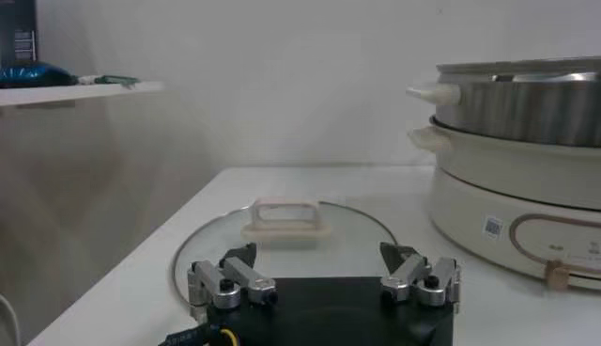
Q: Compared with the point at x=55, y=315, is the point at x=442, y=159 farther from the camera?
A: Nope
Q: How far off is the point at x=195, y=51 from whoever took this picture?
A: 27.1 inches
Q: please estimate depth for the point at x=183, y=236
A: 17.5 inches
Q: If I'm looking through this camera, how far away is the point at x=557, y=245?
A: 11.4 inches
